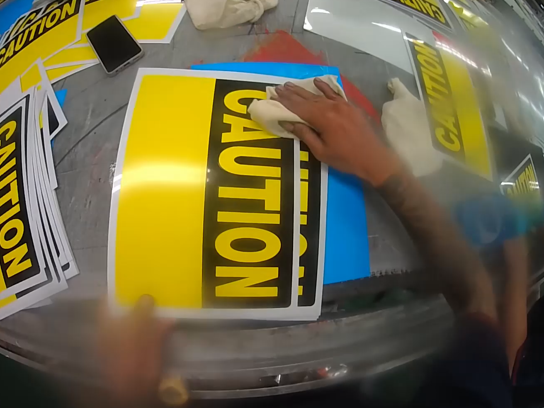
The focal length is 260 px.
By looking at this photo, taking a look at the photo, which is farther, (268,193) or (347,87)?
(347,87)

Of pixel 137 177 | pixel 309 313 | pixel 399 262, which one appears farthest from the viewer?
pixel 399 262

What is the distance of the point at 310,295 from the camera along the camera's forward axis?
1.076 ft

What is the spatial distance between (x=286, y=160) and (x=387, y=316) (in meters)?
0.289

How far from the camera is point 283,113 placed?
1.054 ft

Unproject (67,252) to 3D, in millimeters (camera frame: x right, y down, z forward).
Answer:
(-300, 69, 279)

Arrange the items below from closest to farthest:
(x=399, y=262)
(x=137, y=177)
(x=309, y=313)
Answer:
(x=137, y=177) → (x=309, y=313) → (x=399, y=262)

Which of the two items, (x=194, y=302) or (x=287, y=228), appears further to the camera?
(x=287, y=228)

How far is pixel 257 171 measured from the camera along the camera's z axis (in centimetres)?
33.7

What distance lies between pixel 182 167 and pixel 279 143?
13.6 centimetres

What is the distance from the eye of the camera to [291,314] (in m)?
0.316

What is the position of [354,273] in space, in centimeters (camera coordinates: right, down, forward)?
(12.1, 10.0, 34.7)

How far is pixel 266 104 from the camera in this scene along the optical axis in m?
0.323

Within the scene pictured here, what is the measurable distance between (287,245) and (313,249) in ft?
0.116

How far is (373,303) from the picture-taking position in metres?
0.352

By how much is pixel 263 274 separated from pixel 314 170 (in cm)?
15.6

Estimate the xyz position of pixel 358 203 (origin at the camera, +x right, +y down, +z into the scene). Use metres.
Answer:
(0.128, -0.002, 0.362)

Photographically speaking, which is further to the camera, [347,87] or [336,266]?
[347,87]

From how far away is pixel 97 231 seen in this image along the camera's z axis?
298 millimetres

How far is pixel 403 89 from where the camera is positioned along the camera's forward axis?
0.374 metres

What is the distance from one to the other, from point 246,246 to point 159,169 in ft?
0.492

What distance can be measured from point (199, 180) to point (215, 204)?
1.49 inches

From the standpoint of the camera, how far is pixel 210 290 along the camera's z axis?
0.990 ft
